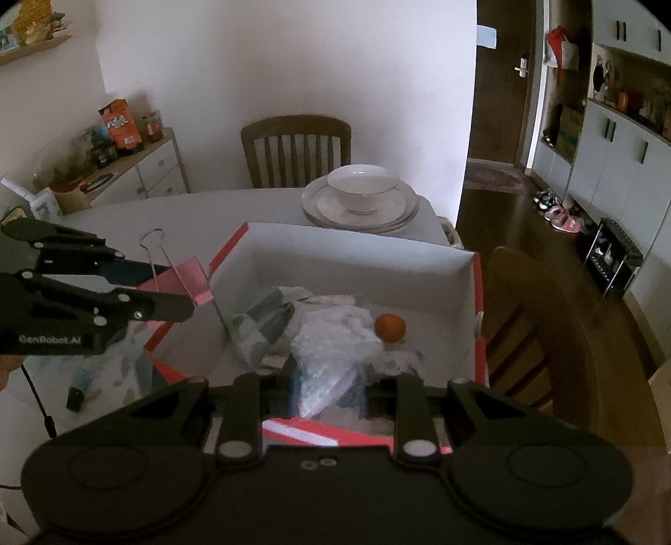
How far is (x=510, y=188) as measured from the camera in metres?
2.215

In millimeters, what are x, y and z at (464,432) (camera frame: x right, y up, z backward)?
(34, -37, -68)

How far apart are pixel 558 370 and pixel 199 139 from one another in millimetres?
1464

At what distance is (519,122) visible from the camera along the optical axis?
223.9 centimetres

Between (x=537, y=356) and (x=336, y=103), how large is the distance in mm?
1098

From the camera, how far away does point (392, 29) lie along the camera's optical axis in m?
0.816

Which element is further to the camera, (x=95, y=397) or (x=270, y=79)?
(x=270, y=79)

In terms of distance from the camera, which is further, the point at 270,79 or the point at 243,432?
the point at 270,79

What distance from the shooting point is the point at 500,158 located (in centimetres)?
253.0

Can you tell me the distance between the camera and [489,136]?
2.394 m

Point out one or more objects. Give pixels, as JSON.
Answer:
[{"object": "clear plastic bag", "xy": [331, 356]}]

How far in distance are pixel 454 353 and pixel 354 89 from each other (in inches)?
42.13

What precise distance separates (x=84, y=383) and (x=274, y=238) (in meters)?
0.346

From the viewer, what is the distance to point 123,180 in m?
0.902

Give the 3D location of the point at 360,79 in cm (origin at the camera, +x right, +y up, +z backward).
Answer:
(11.3, 77.5, -97.8)

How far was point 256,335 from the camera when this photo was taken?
1.038 ft

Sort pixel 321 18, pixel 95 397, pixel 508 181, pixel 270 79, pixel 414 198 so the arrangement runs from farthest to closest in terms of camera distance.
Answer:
pixel 508 181 > pixel 270 79 > pixel 321 18 > pixel 414 198 > pixel 95 397

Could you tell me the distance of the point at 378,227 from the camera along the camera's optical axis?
1.493ft
